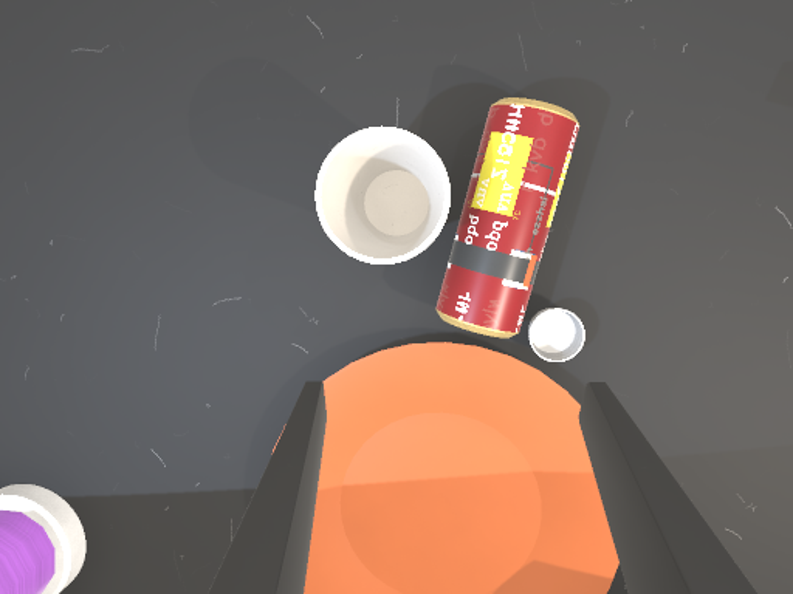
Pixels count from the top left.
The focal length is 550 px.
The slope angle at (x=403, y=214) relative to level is 0°.
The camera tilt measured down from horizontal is 81°.
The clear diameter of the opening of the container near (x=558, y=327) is 3.2 cm.
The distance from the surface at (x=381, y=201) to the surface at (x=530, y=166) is 10.2 cm.
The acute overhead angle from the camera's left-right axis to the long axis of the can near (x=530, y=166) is 76°.
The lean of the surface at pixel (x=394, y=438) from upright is 90°.
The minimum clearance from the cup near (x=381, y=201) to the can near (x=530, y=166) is 1.5 cm.
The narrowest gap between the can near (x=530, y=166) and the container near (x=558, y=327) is 0.9 cm.
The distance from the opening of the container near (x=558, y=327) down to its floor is 1.4 cm.
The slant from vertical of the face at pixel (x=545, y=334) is 90°.
